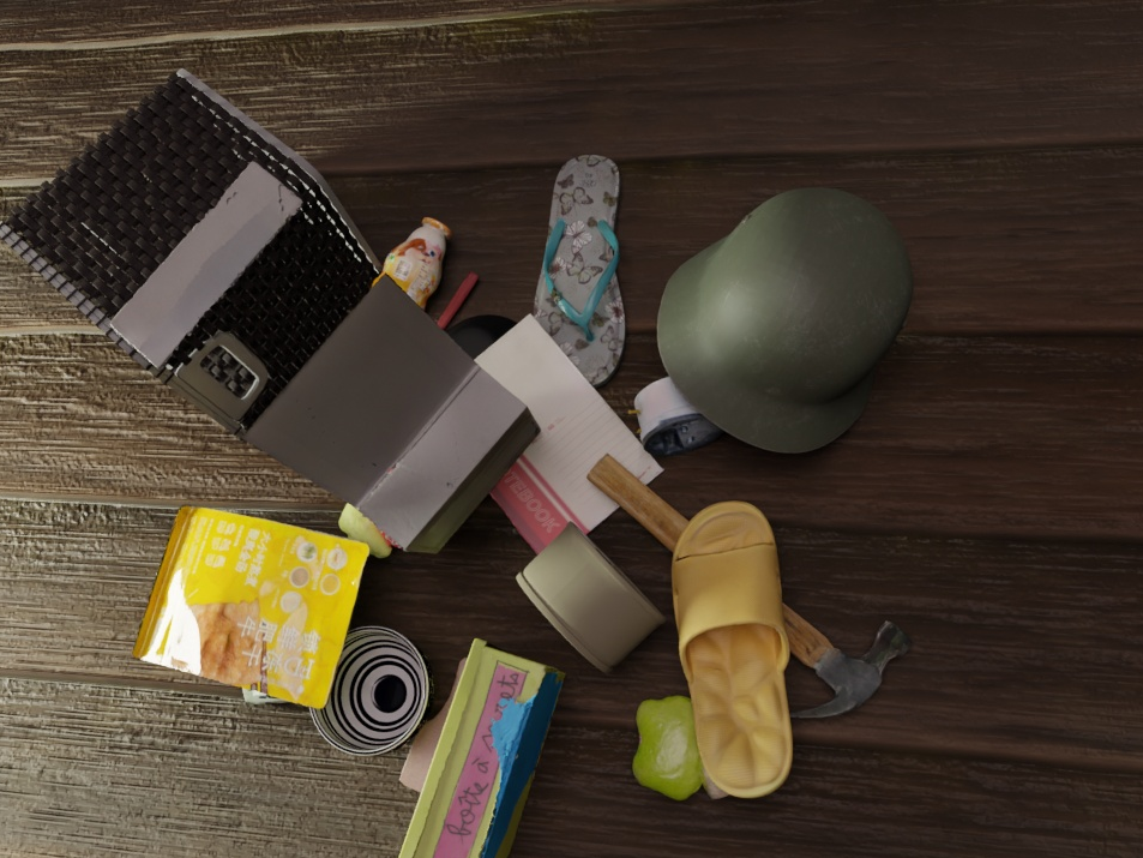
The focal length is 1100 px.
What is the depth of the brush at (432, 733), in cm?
107.5
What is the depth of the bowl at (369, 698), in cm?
106.9
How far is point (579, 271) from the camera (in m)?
1.133
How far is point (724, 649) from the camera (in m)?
0.931
